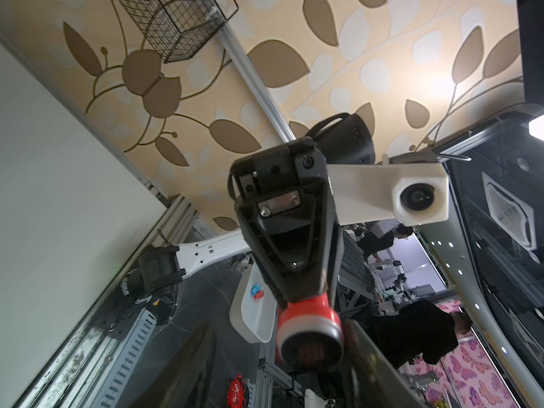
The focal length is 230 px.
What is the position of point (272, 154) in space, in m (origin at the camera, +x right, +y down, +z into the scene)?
(0.001, -0.038, 0.187)

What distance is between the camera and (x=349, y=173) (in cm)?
19.8

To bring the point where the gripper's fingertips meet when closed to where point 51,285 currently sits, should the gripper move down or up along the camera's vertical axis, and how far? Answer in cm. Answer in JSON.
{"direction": "down", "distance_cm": 8.2}

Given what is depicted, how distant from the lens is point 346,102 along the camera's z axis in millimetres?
561

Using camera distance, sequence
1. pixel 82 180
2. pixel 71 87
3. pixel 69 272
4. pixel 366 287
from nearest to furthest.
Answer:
pixel 69 272, pixel 82 180, pixel 71 87, pixel 366 287

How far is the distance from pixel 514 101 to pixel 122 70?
96.0 cm

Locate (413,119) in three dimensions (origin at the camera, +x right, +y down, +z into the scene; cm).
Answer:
(35.8, -20.0, 56.4)

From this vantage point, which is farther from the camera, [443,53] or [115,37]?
[115,37]

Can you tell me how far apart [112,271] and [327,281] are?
0.540 m

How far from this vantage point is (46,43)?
0.570m

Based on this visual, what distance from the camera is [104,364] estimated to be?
1.372 ft

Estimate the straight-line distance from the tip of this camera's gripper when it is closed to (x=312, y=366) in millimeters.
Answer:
17

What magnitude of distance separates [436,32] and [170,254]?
705 millimetres

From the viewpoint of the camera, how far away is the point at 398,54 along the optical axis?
498mm

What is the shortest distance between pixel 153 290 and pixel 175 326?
0.550 feet

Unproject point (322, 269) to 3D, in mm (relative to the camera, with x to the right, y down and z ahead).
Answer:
(25, 31, 114)

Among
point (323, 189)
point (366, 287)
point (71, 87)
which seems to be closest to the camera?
point (323, 189)

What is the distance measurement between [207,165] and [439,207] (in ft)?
2.090

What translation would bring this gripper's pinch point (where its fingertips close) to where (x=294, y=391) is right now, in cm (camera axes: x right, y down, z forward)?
(7.5, 55.4, 68.5)

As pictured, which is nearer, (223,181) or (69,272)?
(69,272)

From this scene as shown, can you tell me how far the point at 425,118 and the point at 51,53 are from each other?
3.107 ft

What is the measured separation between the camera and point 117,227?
0.541 m

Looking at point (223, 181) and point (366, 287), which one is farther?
point (366, 287)

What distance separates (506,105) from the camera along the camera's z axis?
52.7 centimetres

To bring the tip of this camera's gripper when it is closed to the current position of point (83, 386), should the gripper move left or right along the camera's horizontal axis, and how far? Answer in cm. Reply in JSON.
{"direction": "left", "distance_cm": 31.4}

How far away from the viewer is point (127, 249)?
54.1cm

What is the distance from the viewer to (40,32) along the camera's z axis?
55.7 cm
